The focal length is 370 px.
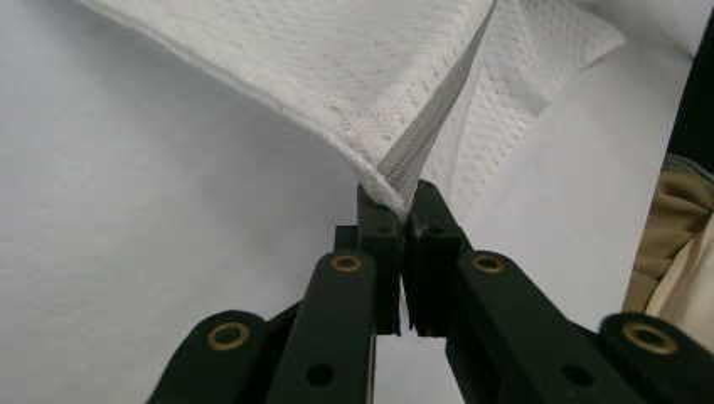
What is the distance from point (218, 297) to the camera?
11.3 cm

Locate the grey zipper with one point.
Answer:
(430, 127)

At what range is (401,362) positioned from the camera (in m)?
0.133

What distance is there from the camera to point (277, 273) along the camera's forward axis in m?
0.122

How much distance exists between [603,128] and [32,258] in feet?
0.939

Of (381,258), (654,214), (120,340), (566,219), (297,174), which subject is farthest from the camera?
(654,214)

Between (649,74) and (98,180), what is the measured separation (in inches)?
14.02

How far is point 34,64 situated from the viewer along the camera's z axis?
110mm

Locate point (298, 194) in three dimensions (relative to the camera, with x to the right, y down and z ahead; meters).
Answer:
(-0.021, -0.003, 0.133)

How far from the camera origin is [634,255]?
21.4cm

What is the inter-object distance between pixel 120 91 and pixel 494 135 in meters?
0.161

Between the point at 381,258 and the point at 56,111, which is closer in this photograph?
the point at 381,258

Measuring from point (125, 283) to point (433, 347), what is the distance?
0.351 ft

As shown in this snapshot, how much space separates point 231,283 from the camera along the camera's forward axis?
0.116 meters

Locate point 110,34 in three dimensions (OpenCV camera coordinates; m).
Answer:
(-0.082, -0.056, 0.121)

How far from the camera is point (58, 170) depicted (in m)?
0.105

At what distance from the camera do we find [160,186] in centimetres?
11.5

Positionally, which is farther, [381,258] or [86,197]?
[86,197]
